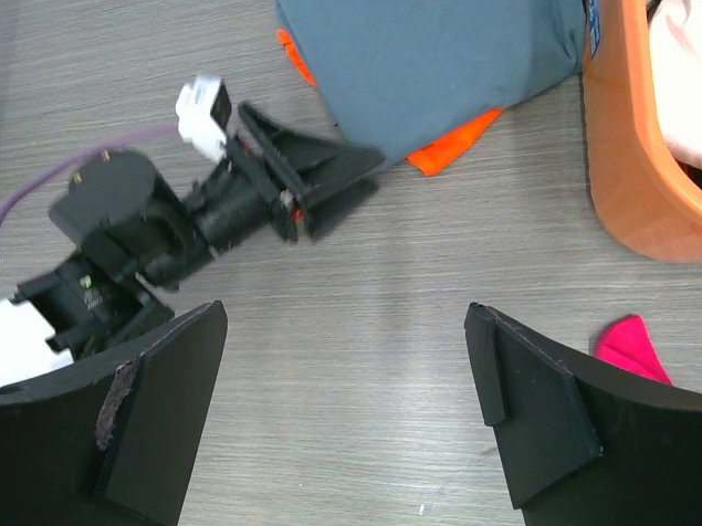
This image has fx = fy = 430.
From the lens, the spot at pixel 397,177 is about 16.4 in away.
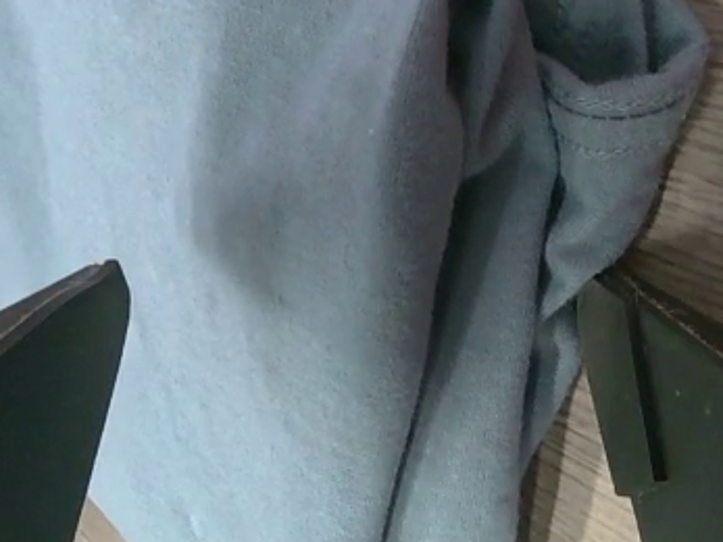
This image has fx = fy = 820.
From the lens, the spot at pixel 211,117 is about 5.8 in away.
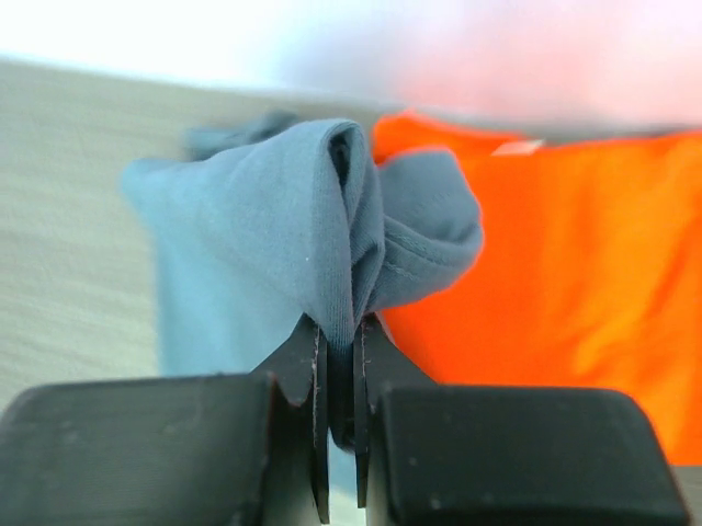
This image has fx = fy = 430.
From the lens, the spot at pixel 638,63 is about 8.8 in away.
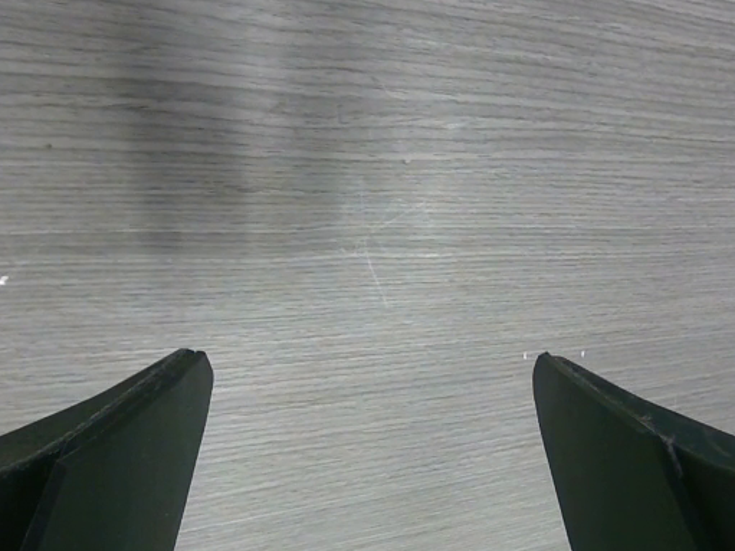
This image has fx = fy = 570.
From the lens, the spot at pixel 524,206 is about 8.8 in away.
